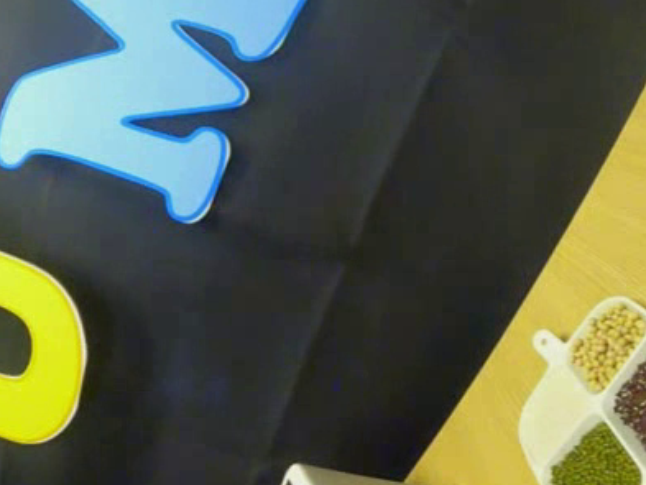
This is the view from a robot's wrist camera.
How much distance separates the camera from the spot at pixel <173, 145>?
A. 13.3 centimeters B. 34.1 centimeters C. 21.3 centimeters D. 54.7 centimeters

D

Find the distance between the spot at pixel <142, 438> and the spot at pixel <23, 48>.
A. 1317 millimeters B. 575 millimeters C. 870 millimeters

B

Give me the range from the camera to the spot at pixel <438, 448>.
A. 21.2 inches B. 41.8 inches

A

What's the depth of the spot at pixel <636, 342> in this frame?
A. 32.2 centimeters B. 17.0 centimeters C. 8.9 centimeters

A

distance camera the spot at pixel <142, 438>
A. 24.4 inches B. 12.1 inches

A

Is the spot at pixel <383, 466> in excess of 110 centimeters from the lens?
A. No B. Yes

A

